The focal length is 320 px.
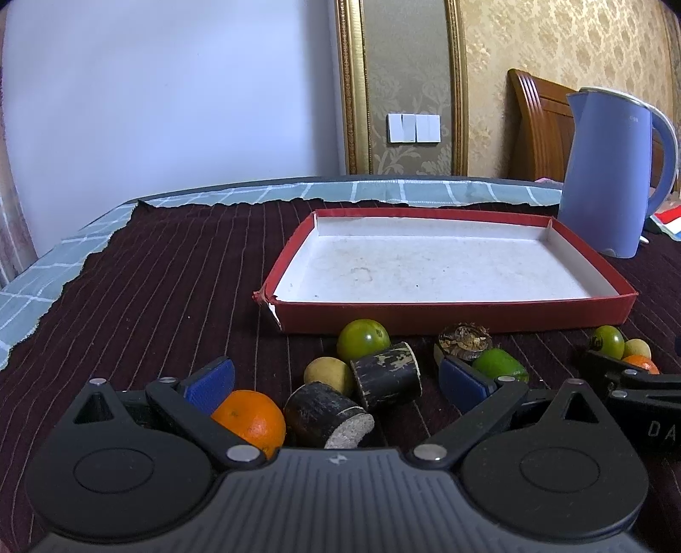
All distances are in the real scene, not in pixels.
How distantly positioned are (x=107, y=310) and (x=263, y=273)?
185 millimetres

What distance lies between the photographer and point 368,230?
0.381 meters

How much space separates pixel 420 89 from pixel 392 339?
0.885 metres

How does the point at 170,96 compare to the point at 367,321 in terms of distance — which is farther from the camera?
the point at 170,96

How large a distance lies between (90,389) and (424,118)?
3.307 ft

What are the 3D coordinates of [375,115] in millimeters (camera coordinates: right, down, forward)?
(111, -488, 836)

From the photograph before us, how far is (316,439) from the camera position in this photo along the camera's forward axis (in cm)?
14.0

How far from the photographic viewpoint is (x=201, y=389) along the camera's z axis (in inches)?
3.99

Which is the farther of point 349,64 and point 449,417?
point 349,64

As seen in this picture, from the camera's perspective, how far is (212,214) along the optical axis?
20.46 inches

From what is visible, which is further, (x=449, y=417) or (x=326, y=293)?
(x=326, y=293)

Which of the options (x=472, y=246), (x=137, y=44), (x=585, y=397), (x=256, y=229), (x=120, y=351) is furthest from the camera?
(x=137, y=44)

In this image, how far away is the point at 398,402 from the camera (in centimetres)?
17.0

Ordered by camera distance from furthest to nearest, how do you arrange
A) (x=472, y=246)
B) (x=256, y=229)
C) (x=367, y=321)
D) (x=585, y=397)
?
1. (x=256, y=229)
2. (x=472, y=246)
3. (x=367, y=321)
4. (x=585, y=397)

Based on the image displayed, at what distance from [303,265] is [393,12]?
2.922 feet

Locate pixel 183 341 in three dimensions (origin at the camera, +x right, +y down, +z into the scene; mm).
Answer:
(-126, 48, 239)

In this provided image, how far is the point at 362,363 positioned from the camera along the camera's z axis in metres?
0.173

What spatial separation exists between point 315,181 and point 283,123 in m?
0.374

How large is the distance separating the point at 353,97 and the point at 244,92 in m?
0.332

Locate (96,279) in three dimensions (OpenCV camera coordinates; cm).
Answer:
(-32.6, -0.5, 34.4)

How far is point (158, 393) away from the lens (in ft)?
0.265

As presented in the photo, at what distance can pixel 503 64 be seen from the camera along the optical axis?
843 millimetres

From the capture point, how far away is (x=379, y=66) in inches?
30.14
